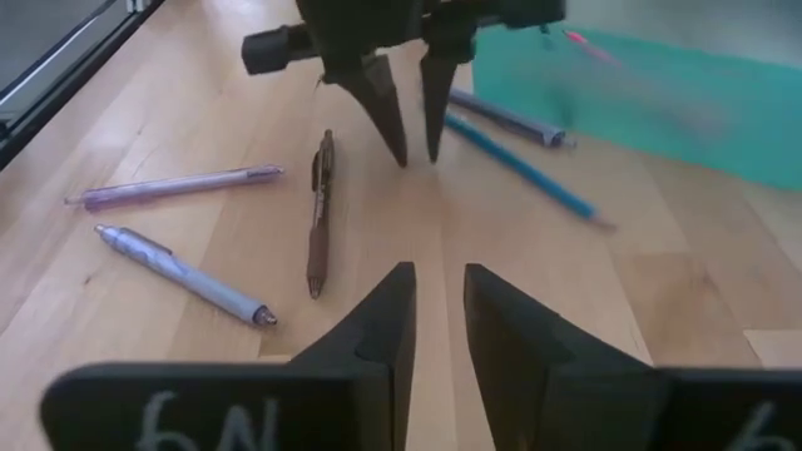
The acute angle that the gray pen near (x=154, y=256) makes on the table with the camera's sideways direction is 28 degrees.
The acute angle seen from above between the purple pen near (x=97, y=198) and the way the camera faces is 83 degrees.
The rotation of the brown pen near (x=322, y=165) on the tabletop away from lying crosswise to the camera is 87 degrees.
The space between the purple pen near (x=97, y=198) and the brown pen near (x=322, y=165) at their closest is 2 centimetres.
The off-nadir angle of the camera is 41 degrees.
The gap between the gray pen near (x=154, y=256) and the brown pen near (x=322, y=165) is 2 centimetres.
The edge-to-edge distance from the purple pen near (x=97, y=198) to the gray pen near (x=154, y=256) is 3 centimetres.
